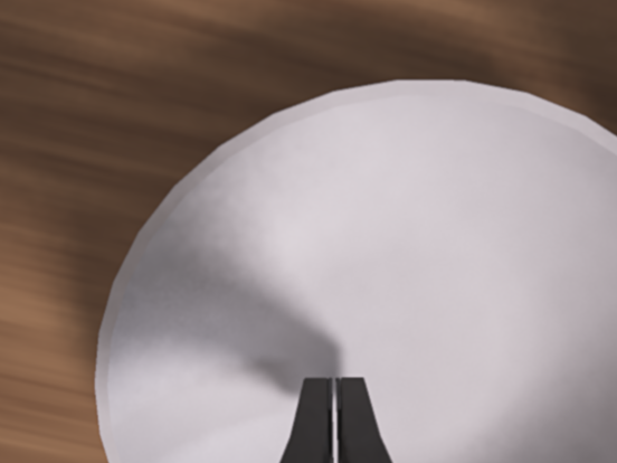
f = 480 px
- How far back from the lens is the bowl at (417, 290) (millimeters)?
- The camera is 140 mm from the bowl at (417, 290).
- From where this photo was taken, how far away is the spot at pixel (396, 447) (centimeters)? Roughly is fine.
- It's 15 cm away.
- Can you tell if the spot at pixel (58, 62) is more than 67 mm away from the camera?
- yes
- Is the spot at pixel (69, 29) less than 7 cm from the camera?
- no
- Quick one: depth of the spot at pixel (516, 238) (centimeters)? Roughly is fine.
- Looks like 13 cm.
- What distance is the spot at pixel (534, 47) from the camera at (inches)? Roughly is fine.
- 5 in, roughly.
